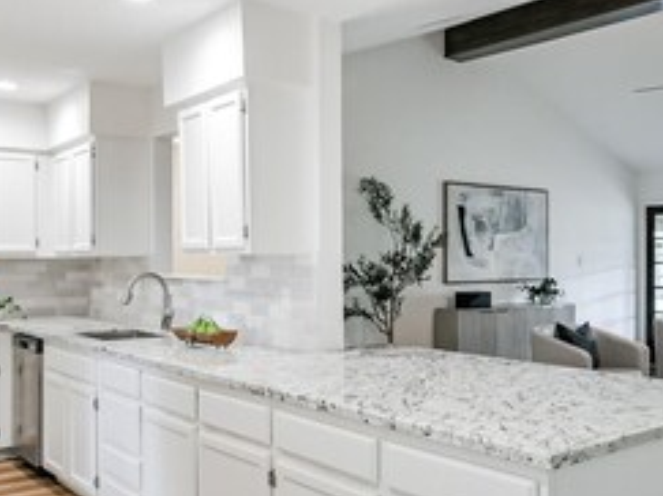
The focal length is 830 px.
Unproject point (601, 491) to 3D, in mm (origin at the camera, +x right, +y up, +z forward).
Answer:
(658, -596, 1927)

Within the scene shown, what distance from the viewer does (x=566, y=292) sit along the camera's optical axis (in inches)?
348

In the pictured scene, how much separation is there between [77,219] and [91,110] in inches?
29.0

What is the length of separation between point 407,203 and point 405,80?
1.11 meters

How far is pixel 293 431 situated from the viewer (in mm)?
2750

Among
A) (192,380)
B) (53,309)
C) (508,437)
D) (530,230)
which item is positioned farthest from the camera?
(530,230)

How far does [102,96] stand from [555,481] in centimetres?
450

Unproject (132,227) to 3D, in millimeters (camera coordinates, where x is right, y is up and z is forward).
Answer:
(-1236, 127, 5745)

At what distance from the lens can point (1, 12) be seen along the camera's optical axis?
4.21 metres

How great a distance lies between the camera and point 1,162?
6152 millimetres

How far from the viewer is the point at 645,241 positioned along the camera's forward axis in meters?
9.65

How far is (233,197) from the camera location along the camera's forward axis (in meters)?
4.07

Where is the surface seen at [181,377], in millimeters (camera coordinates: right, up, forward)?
(-577, -528, 3532)

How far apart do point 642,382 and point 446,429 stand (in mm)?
960

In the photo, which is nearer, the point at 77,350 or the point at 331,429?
the point at 331,429

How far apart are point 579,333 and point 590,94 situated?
2994 millimetres

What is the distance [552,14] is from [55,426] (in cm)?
423

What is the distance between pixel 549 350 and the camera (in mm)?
6314

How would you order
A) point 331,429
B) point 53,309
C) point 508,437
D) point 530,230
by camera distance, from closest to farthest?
point 508,437 < point 331,429 < point 53,309 < point 530,230

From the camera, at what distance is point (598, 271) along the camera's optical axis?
924 cm

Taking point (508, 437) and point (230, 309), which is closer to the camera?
point (508, 437)

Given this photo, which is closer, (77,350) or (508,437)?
(508,437)

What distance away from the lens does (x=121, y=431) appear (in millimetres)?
4146
